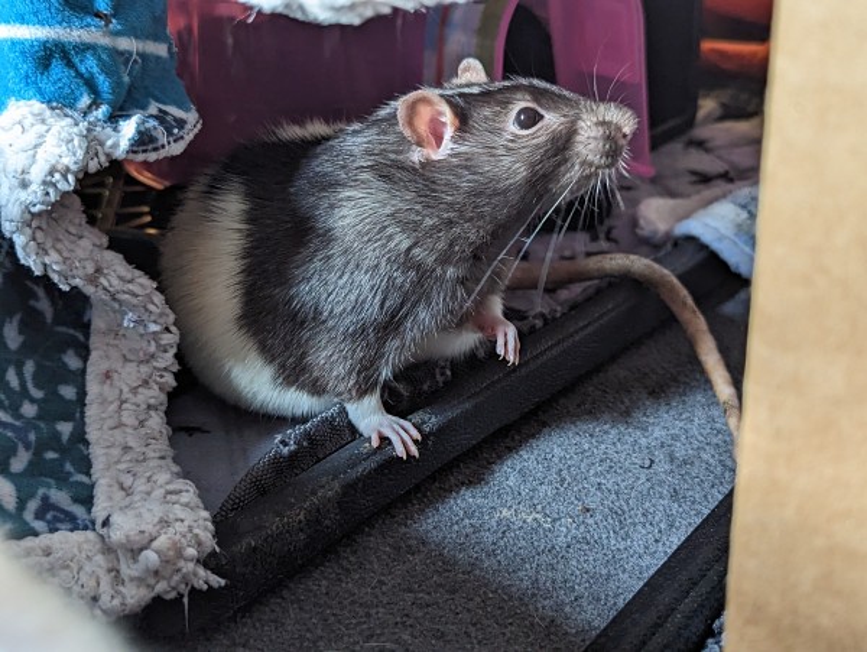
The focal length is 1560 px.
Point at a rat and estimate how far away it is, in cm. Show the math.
Location: (373, 240)
Edge pixels: (187, 353), (620, 106)
Apparent size = sqrt((620 - 187)^2 + (353 - 106)^2) = 498 px
Physical size ≈ 18.0 cm
Depth = focal length * physical size / apparent size = 1560 * 18.0 / 498 = 56.4 cm
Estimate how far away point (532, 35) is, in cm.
65.6
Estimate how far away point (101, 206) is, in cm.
60.2
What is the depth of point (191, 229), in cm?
59.2
